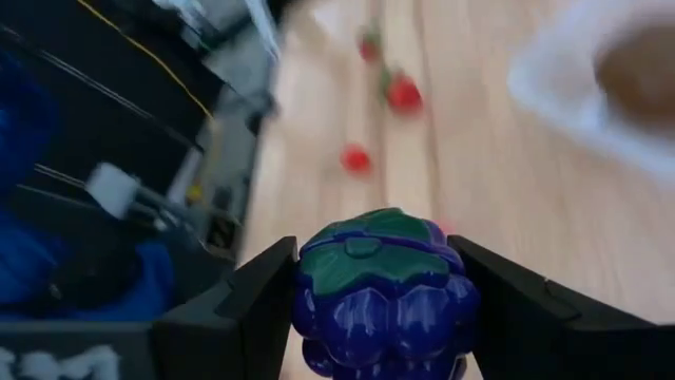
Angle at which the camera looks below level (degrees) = 45
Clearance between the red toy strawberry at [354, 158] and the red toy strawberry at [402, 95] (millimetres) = 45
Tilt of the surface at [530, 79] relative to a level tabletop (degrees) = 1
